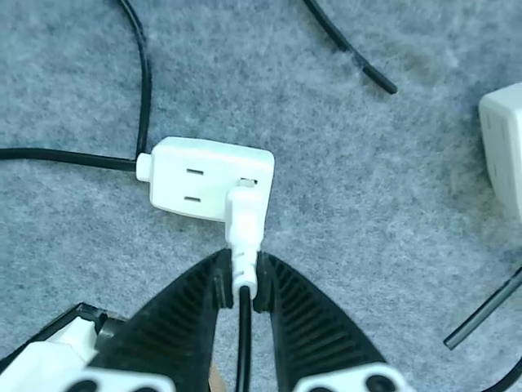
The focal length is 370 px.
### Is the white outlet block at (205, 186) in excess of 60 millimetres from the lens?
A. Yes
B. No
A.

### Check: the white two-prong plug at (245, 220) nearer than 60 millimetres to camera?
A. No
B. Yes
A.

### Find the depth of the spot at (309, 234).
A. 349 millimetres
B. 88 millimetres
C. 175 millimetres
C.

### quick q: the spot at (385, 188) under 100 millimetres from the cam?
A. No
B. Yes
A.

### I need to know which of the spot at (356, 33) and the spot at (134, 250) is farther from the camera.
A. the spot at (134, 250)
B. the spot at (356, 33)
A.

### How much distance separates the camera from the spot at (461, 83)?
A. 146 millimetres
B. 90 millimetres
A.

